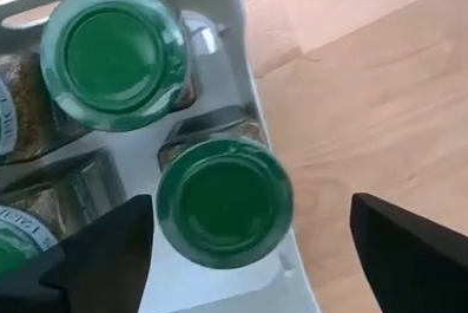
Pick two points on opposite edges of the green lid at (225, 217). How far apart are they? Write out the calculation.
True span ~ 3.6 cm
Edges: (225, 139), (225, 267)
Span in pixels = 267 - 139 = 128 px
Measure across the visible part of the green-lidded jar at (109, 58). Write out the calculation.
True span ~ 4.3 cm
Edges: (43, 73), (186, 41)
Span in pixels = sqrt((186 - 43)**2 + (73 - 41)**2) = 147 px
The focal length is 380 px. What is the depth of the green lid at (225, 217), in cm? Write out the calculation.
Distance from the camera = focal length * true span / span in pixels = 380 * 3.6 / 128 = 10.7 cm
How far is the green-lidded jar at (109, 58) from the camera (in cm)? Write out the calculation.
Distance from the camera = focal length * true span / span in pixels = 380 * 4.3 / 147 = 11.1 cm
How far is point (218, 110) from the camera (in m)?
0.224
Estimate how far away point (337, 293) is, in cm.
25.2
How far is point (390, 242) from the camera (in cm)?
8.5
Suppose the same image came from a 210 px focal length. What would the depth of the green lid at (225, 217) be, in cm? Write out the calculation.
Distance from the camera = focal length * true span / span in pixels = 210 * 3.6 / 128 = 5.9 cm
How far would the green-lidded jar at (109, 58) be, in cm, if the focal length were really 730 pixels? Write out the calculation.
Distance from the camera = focal length * true span / span in pixels = 730 * 4.3 / 147 = 21.4 cm
